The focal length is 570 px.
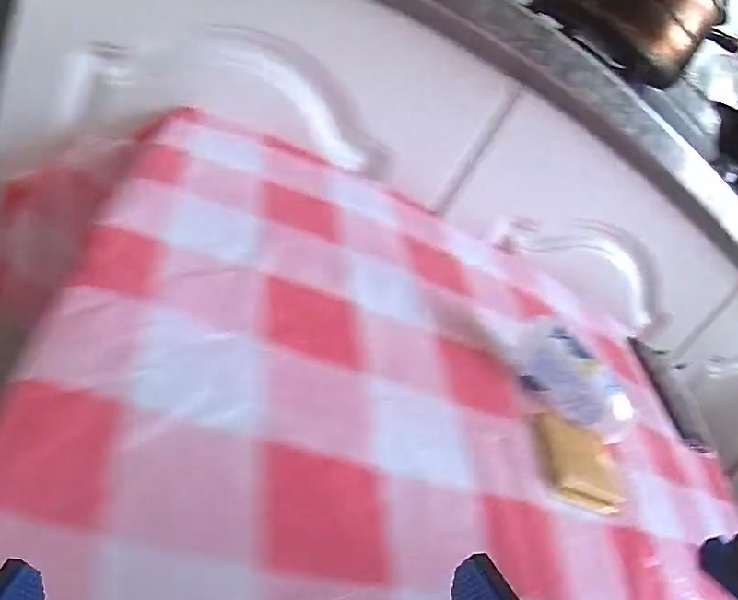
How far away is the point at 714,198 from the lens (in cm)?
51.1

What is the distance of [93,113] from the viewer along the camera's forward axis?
1.354 ft

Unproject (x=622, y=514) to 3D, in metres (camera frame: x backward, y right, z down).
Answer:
(-0.323, 0.170, 0.127)

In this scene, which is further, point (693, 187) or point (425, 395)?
point (693, 187)

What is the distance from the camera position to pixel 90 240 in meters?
0.258

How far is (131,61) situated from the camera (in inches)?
15.55

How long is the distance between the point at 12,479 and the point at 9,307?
365 millimetres

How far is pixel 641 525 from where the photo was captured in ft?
1.076

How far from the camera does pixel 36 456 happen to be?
0.519ft

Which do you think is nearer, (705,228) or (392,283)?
(392,283)

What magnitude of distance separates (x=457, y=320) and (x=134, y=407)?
0.235 m

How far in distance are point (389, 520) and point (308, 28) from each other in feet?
1.176

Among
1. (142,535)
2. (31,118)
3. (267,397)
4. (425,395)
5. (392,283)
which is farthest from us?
(31,118)

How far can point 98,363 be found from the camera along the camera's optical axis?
0.201 m

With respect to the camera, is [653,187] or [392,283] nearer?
[392,283]

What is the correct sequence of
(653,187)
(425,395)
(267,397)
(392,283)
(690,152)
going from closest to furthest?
(267,397)
(425,395)
(392,283)
(690,152)
(653,187)

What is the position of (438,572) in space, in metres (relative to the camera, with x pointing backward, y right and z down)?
(-0.213, 0.032, 0.109)

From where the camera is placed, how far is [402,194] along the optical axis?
497mm

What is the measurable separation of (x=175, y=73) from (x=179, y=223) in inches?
7.22

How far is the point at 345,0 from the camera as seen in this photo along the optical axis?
1.300ft

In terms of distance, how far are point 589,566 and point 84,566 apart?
252 millimetres

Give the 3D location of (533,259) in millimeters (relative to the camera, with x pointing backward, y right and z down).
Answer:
(-568, 169, -46)

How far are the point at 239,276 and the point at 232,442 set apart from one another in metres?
0.106
